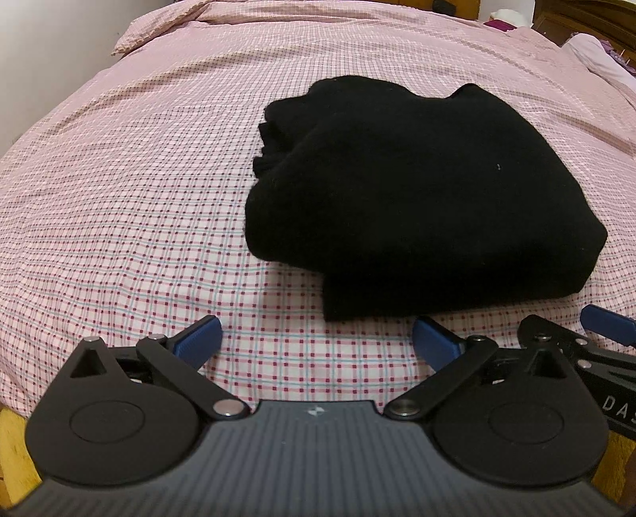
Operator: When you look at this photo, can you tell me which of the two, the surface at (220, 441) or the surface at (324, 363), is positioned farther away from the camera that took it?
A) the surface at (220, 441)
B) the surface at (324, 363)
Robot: B) the surface at (324, 363)
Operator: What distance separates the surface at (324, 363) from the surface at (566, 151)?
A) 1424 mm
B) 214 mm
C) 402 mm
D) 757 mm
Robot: C) 402 mm
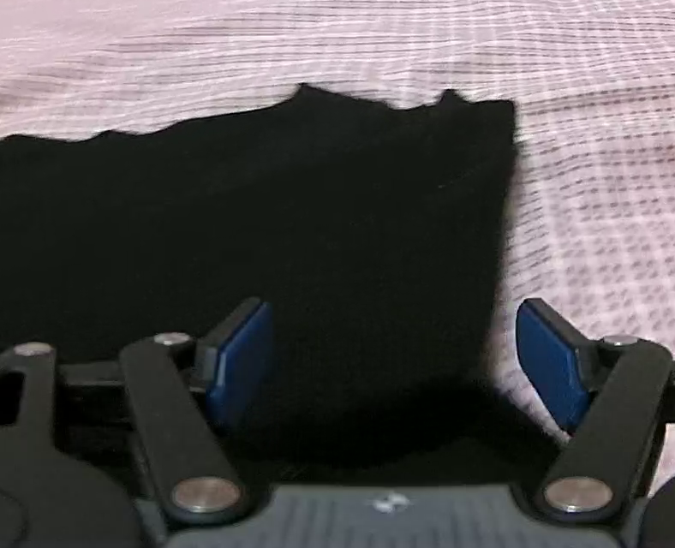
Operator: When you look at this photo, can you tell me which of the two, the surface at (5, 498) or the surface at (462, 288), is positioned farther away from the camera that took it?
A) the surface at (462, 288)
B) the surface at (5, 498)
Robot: A) the surface at (462, 288)
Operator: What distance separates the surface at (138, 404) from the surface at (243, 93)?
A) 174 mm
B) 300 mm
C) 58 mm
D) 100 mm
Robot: B) 300 mm
